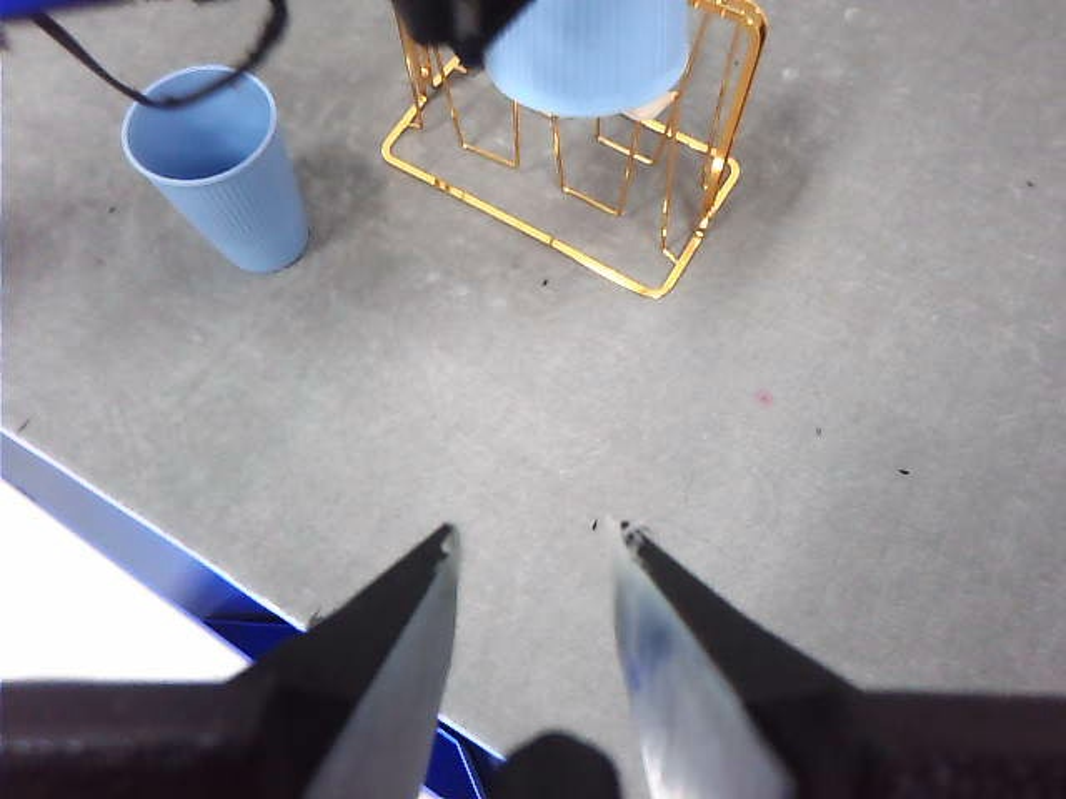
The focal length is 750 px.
Query: How wide should I open the fingers to get around the standing cup at (217,157)?
[A] 459 mm
[B] 131 mm
[C] 70 mm
[D] 245 mm
Result: C
Query: how long the standing cup at (217,157) in real life
[A] 144 mm
[B] 210 mm
[C] 68 mm
[D] 99 mm
Result: D
Query: Estimate how far from the lens the rack is.
[A] 488 mm
[B] 265 mm
Result: A
